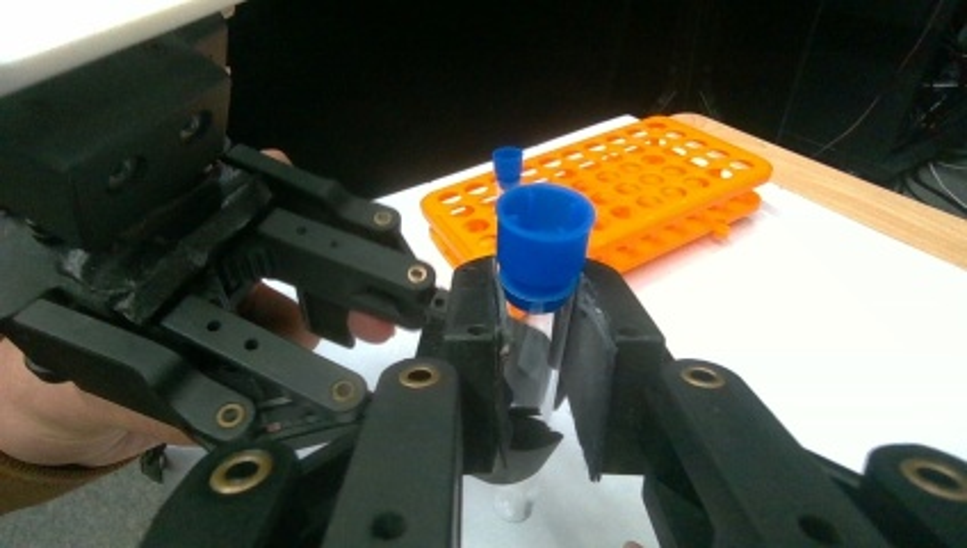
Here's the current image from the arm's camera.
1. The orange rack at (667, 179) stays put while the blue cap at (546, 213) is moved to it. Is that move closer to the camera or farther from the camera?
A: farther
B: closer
A
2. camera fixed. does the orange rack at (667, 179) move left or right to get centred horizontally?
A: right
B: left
B
